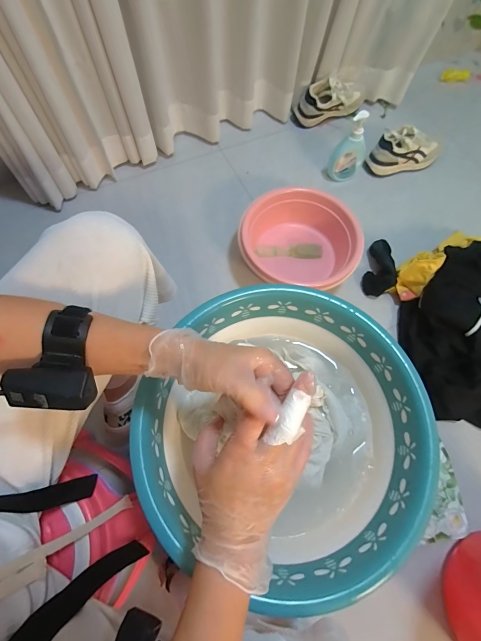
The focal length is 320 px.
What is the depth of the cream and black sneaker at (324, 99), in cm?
112.3
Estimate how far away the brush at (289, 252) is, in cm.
89.9
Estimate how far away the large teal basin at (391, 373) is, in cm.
43.7
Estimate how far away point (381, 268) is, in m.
0.887
